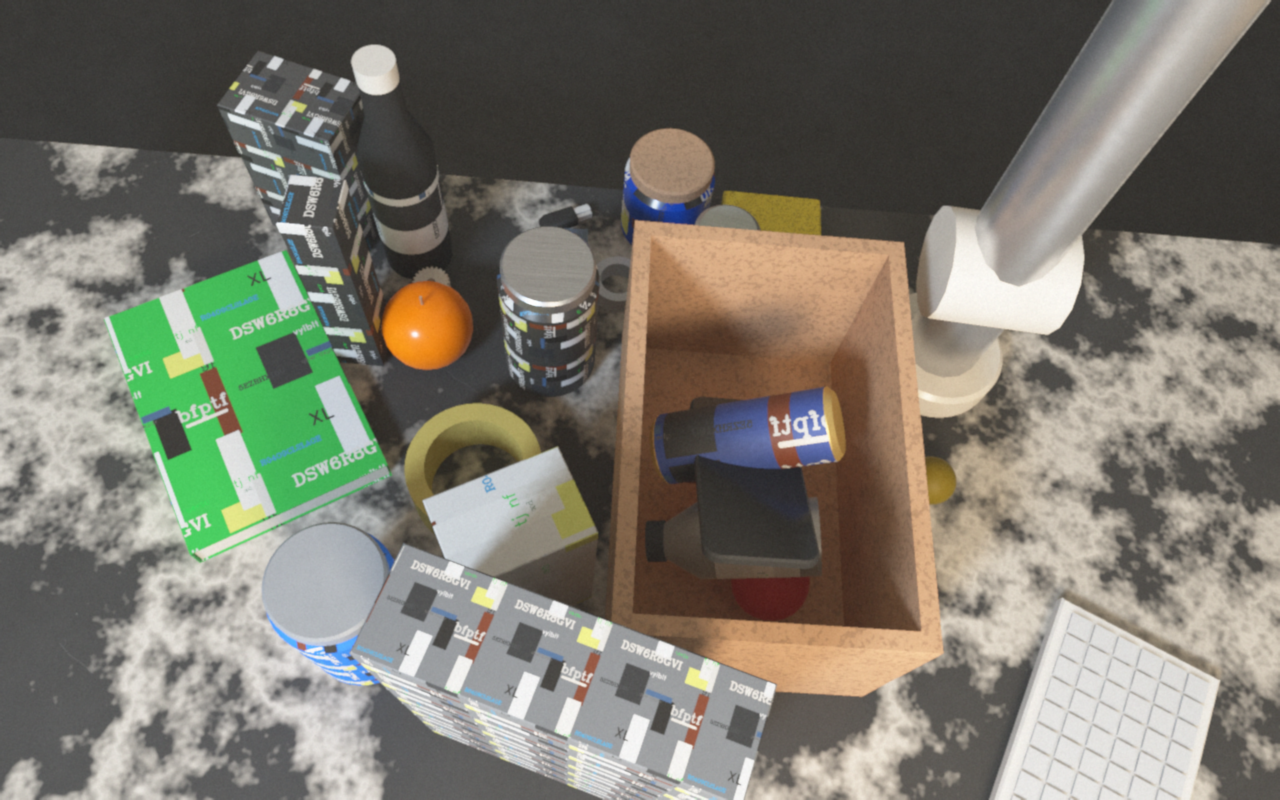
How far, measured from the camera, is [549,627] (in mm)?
424

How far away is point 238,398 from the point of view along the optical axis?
0.755 metres

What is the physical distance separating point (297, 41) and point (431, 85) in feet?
0.986

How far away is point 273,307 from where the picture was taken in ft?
2.605

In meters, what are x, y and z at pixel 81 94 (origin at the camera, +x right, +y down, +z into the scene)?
(-1.093, -0.598, 1.818)

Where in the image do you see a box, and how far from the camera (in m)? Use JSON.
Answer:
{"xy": [521, 528], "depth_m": 0.578}

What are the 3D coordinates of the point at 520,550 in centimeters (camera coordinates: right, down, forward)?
(-7.3, 9.3, 57.2)

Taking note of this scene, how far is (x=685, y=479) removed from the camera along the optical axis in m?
0.680

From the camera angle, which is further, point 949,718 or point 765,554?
point 949,718

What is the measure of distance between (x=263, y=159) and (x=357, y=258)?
0.154 metres

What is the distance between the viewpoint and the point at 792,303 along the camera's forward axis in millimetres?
749

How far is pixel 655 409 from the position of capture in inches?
31.50

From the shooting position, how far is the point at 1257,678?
2.422 ft

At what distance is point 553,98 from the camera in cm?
190.2

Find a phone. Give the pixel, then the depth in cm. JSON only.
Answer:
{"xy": [753, 512], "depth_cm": 62.5}

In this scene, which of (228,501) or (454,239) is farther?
(454,239)

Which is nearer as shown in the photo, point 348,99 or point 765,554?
point 765,554

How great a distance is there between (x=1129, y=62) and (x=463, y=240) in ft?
1.849

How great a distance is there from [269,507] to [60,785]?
0.229 m
